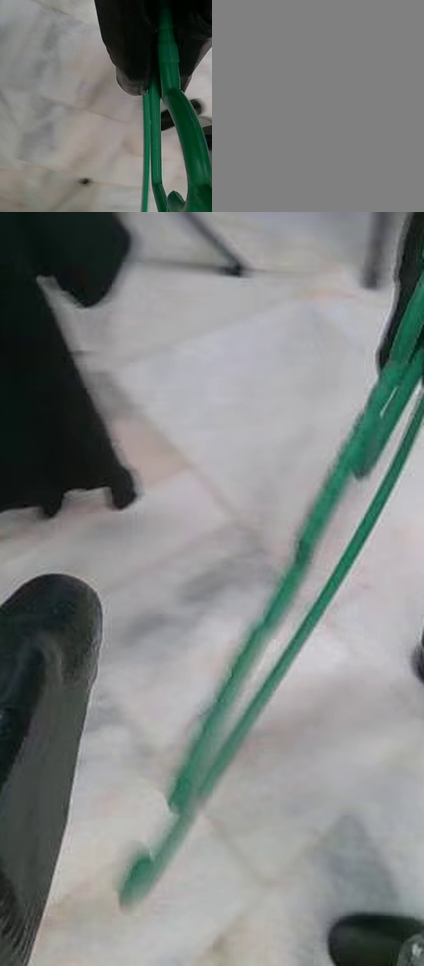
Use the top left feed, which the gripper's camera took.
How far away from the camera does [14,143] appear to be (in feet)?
2.700

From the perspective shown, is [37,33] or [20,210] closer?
[37,33]

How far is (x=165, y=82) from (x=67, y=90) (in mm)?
682

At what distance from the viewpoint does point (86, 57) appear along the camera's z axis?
2.272ft

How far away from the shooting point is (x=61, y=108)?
0.751 m

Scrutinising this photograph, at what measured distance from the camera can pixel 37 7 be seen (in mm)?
658

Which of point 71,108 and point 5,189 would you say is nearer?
point 71,108

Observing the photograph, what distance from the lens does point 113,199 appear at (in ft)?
2.803

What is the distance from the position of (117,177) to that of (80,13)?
606mm

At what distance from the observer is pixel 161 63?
62 millimetres

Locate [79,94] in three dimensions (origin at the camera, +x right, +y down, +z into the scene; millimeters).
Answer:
(-90, -39, 727)

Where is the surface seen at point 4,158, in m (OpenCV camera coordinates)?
(-0.390, 0.202, 0.838)

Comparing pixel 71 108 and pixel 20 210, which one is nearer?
pixel 71 108

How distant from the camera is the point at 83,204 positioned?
0.866 m

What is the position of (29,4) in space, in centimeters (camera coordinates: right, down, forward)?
(-22.9, -30.6, 65.6)

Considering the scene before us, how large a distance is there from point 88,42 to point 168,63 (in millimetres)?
652

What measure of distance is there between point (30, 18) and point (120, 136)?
1.610ft

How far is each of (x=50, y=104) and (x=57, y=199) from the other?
1.320 ft

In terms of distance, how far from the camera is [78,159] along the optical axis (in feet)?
2.676

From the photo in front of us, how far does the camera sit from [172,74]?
0.060 meters
